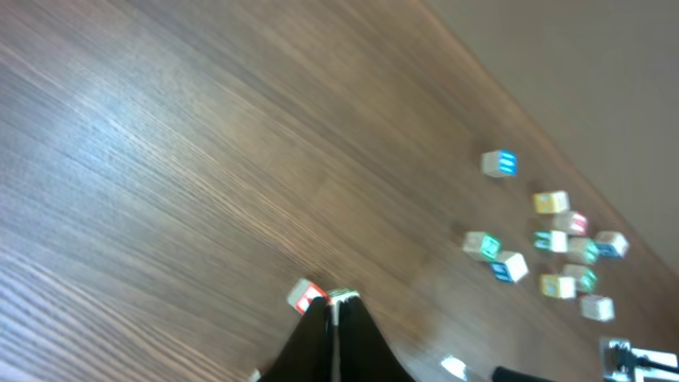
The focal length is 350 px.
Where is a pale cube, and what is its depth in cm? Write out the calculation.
Pixel: (510, 268)
Edges: (496, 277), (522, 256)
Size in pixels = √((522 - 496)² + (277 - 256)²) = 33 px
Physical size ≈ 4.5 cm
Depth = focal length × physical size / size in pixels = 350 × 4.5 / 33 = 47.7 cm
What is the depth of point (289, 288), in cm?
36.1
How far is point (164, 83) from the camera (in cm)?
33.0
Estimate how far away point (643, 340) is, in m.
0.607
